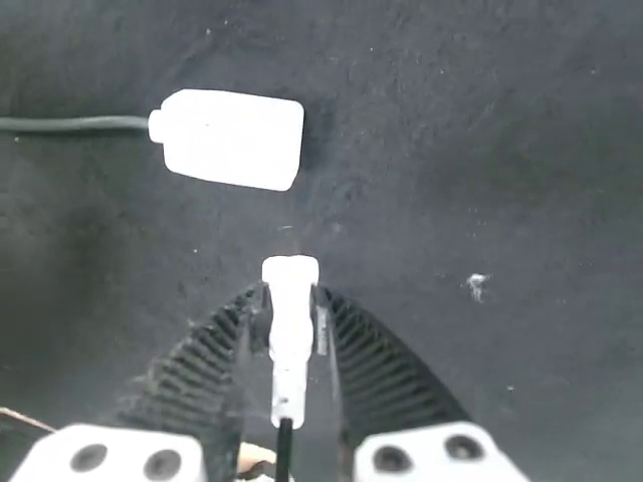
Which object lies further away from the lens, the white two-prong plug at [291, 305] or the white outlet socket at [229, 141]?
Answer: white outlet socket
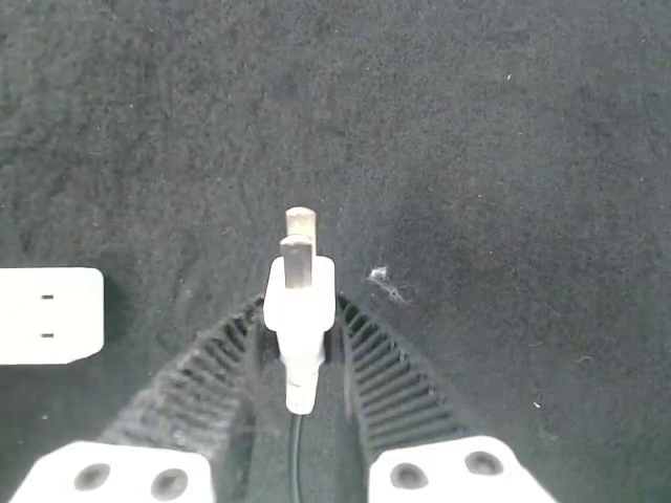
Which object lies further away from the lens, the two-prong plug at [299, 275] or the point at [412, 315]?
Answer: point at [412, 315]
